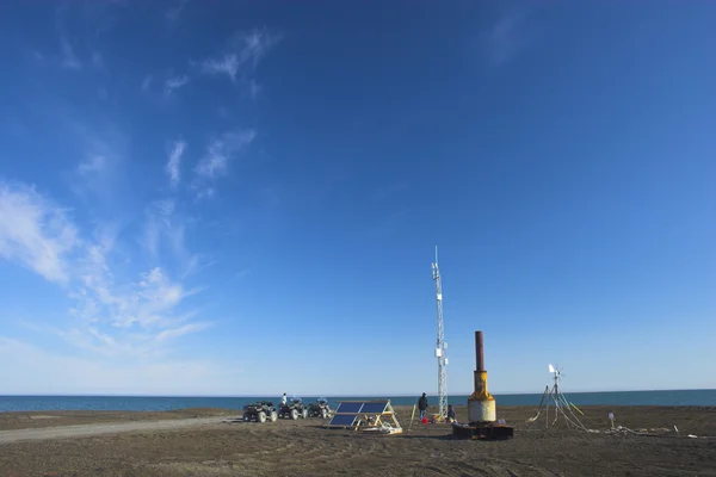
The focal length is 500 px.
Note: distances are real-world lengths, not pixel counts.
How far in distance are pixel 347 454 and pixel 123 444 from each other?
32.5ft

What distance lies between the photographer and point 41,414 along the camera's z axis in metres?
47.8

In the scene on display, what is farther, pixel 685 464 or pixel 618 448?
pixel 618 448

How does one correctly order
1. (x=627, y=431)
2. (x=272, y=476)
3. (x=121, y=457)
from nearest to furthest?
(x=272, y=476), (x=121, y=457), (x=627, y=431)

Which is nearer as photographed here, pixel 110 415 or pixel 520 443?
pixel 520 443

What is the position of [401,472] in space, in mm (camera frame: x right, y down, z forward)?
(1276, 6872, 14539)

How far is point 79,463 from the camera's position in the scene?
15891 mm

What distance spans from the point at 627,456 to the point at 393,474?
934 centimetres

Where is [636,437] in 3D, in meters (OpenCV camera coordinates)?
(13.47, 9.61, 23.98)

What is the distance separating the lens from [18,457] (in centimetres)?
1695

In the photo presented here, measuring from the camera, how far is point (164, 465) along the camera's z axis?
50.6ft

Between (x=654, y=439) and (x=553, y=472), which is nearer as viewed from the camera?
(x=553, y=472)

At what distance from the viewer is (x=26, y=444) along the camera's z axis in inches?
822

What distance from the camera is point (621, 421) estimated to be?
34031mm

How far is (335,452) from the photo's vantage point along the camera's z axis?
1912 centimetres

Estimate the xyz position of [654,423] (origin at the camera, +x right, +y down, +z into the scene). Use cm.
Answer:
(1887, 1181, 3156)

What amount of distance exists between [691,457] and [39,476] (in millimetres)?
20604

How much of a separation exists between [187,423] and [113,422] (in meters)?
6.58

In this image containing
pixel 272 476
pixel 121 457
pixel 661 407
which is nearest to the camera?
pixel 272 476

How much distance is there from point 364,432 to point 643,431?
14.7 metres

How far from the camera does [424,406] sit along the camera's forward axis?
3512 cm

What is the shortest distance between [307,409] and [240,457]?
83.9 ft

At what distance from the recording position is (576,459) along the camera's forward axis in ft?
55.8
